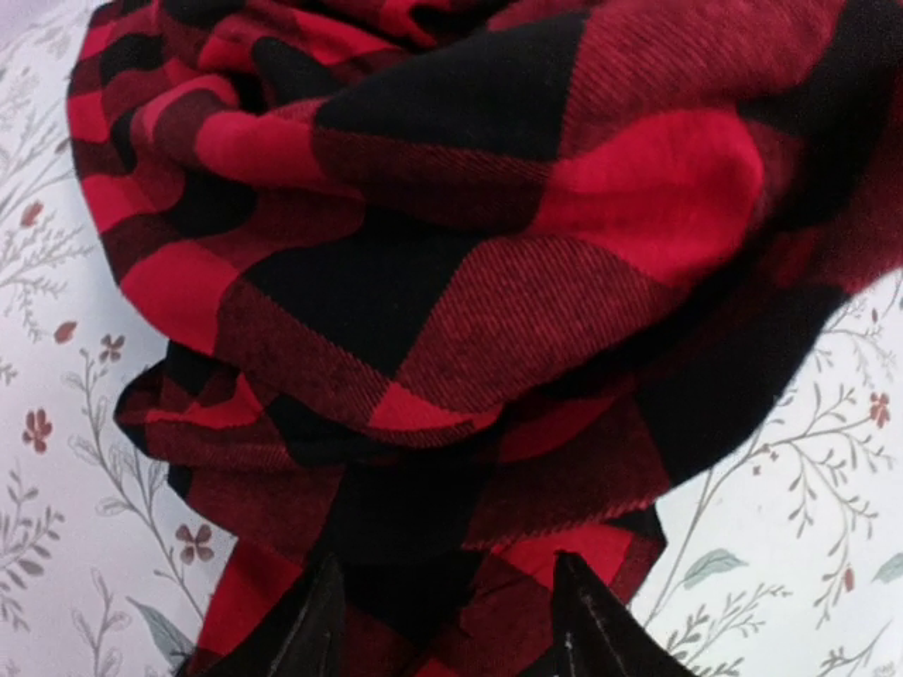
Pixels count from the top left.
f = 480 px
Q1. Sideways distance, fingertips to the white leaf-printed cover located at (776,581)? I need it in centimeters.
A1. Right 11.9 cm

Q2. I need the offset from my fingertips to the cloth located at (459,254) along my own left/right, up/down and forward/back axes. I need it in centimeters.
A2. Right 0.2 cm; up 6.4 cm; forward 1.5 cm

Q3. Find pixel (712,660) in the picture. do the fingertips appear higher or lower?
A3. Higher

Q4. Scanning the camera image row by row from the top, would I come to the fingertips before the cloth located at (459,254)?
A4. No

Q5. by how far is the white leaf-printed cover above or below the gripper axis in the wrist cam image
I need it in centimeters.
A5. Down 5.0 cm

